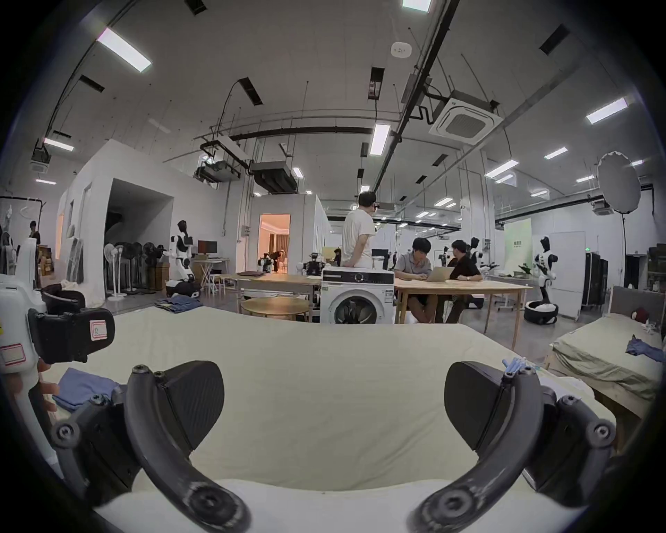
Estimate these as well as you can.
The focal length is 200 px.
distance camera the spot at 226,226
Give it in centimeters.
Looks like 574.8 cm.

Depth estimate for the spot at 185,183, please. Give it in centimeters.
405.9 cm or so.

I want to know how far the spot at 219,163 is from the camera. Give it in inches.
177.6 in or so.

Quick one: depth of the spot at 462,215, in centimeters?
About 588.9 cm from the camera.

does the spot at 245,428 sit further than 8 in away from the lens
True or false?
true

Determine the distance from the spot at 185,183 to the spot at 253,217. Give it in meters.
About 2.707 m, straight-line.

